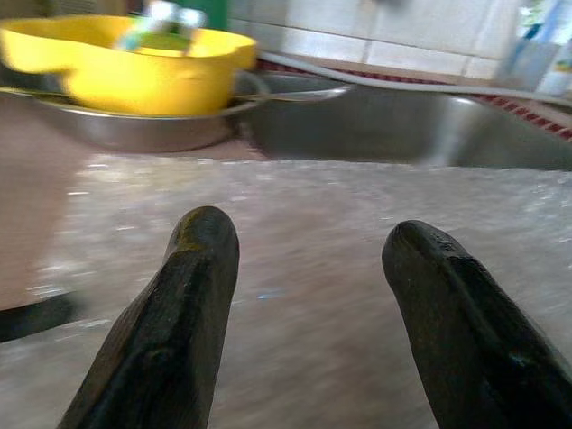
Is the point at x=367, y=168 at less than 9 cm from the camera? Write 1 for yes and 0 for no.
0
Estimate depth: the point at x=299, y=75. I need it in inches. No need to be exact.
Depth: 20 in.
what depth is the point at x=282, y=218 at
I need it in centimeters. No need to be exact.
Estimated at 16 cm.
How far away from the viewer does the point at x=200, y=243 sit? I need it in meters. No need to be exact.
Its depth is about 0.08 m.
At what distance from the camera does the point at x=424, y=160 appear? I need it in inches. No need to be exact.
24 in or so.
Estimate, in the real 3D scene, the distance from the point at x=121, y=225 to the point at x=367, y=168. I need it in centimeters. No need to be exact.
roughly 13 cm
